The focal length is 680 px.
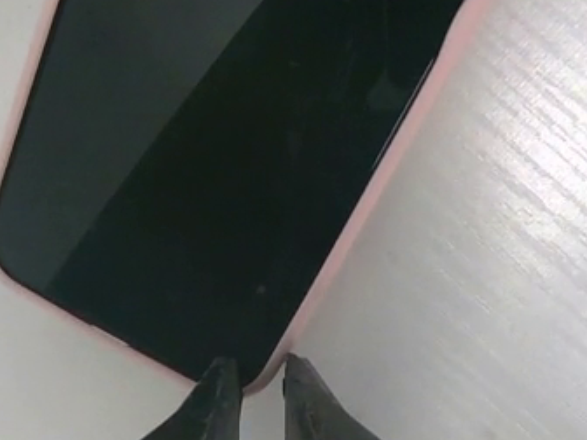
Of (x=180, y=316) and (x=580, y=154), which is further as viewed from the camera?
(x=180, y=316)

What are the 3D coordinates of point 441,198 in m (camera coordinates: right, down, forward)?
(0.030, -0.004, 0.141)

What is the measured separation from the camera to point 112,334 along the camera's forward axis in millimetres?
160

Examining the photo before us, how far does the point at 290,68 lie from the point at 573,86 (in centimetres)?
5.4

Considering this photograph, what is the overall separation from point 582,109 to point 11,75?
11.9 cm

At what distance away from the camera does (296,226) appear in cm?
14.5

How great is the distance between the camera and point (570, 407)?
0.478 ft

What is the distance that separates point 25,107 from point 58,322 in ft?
0.169

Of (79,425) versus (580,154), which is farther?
(79,425)

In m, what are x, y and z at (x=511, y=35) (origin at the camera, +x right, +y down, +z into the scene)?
(0.040, -0.034, 0.132)

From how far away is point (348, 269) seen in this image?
0.148 m

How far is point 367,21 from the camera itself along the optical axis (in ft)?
0.439

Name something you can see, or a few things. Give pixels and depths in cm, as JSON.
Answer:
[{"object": "phone", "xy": [231, 89], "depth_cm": 14.2}]

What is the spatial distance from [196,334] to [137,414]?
0.029 m

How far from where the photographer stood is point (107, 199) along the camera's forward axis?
0.504 ft

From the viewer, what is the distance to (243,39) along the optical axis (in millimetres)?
139

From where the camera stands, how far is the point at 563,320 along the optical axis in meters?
0.142

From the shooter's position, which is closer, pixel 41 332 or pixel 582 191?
pixel 582 191
